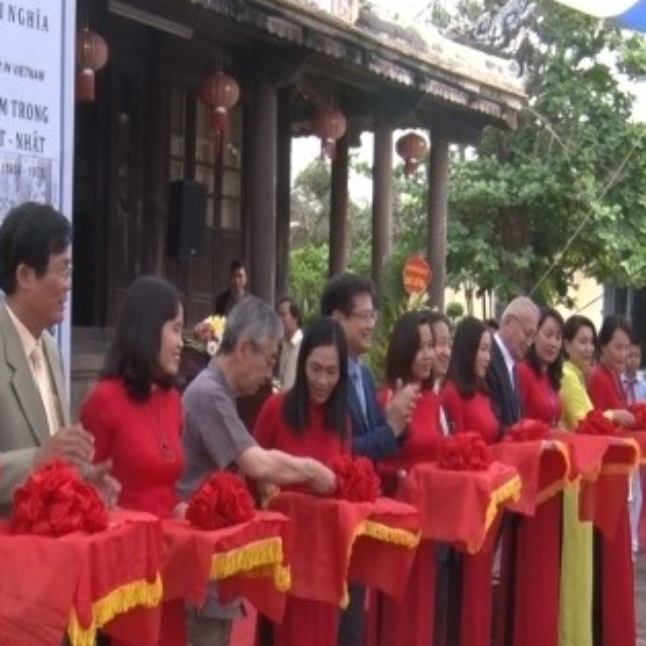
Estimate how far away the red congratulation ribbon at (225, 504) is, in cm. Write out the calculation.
Edges: (186, 508), (256, 508)
True size ≈ 20.0 cm
Apparent size = 256 − 186 = 70 px
Focal length ≈ 1170 px
Distance = focal length × true size / apparent size = 1170 × 20.0 / 70 = 334.3 cm
